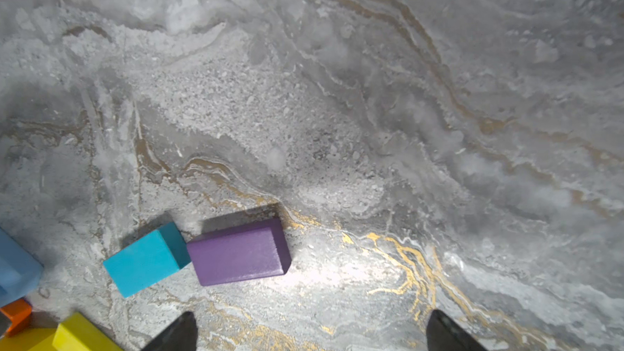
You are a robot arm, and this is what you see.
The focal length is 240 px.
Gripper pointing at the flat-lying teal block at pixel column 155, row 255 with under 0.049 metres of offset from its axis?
no
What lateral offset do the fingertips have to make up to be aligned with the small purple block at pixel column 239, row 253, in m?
left 0.047 metres
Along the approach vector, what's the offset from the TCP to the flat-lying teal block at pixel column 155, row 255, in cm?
~6.0 centimetres
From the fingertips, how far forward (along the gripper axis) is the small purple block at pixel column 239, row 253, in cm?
~5.0 centimetres
